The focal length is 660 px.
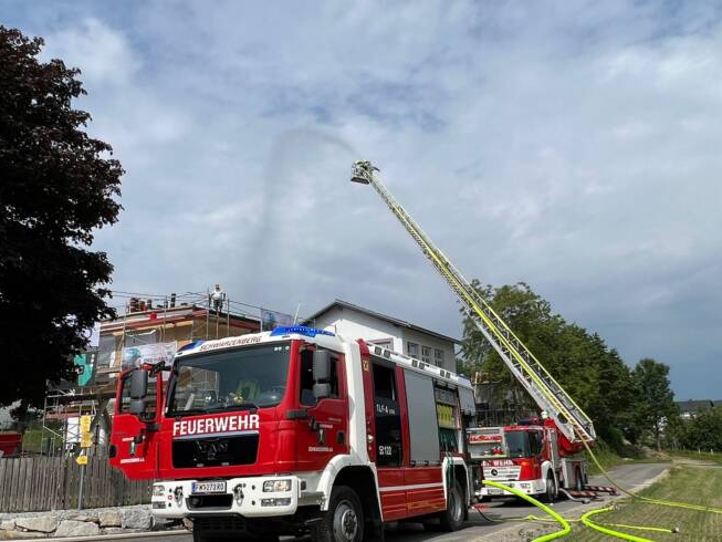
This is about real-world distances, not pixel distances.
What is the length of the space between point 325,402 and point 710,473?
3714 cm

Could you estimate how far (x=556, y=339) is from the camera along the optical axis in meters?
49.0

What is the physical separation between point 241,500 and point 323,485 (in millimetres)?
1033

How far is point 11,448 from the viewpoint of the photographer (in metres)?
29.7

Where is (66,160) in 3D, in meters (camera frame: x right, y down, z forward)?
(-6.90, -2.59, 15.81)

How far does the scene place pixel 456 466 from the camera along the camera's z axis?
13115 millimetres

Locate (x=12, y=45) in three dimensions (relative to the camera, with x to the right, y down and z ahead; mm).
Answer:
(-8246, -5338, 16013)

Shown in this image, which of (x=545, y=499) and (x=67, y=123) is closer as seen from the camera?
(x=67, y=123)

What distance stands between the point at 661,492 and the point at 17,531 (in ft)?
62.3

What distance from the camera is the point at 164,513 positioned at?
8694 mm

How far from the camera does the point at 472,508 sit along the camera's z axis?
18.2 meters

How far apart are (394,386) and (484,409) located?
39.6m

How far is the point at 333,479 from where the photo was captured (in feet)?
28.3

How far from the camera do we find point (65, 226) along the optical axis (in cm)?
1763

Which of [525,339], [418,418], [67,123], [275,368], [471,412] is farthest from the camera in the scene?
[525,339]

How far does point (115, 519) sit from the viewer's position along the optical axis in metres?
14.7

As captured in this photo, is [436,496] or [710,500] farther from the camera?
[710,500]

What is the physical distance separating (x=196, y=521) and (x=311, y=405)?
220 cm

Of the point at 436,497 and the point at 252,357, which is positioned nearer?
the point at 252,357

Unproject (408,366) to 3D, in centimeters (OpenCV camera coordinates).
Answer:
(86, 171, 1176)

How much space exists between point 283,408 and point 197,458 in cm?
142

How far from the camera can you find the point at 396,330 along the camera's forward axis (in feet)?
128

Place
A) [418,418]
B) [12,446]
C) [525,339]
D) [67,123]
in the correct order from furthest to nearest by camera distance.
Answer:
[525,339], [12,446], [67,123], [418,418]
